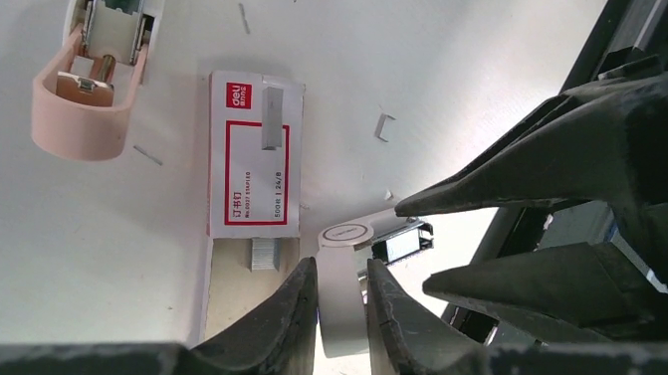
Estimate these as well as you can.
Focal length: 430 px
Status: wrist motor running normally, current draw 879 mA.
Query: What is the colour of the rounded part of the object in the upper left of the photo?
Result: Pale pink
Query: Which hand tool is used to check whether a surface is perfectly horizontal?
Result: A spirit level
Query: What is the length of the red-and-white staple box at (x=251, y=165) at its widest or tallest, whichever is longer in centimeters? Reply in plain English.
Result: Looks like 6.8 centimeters.
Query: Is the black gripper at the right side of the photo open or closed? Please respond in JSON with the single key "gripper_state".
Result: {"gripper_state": "open"}
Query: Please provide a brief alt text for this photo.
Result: Dark robotic gripper fingers reach over a table holding a box of staples and scattered loose staples.
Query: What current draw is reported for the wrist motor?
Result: The reported current draw of the wrist motor is 879 mA.
